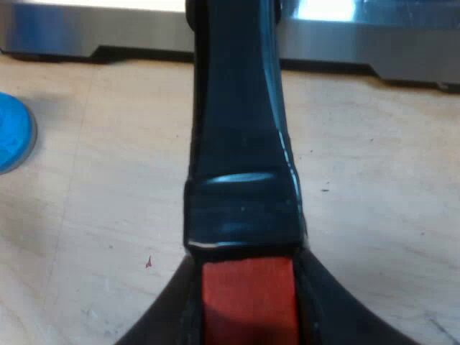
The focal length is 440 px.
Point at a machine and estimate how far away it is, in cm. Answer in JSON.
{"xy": [359, 36], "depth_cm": 22.1}
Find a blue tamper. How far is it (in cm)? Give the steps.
Location: (11, 139)
Edge pixels: (18, 99), (18, 166)
Apparent size = 166 - 99 = 67 px
Real size ≈ 4.0 cm
Depth = focal length × real size / apparent size = 440 × 4.0 / 67 = 26.3 cm
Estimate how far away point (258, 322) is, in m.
0.086
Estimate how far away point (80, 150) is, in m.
0.262
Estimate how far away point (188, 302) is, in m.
0.083
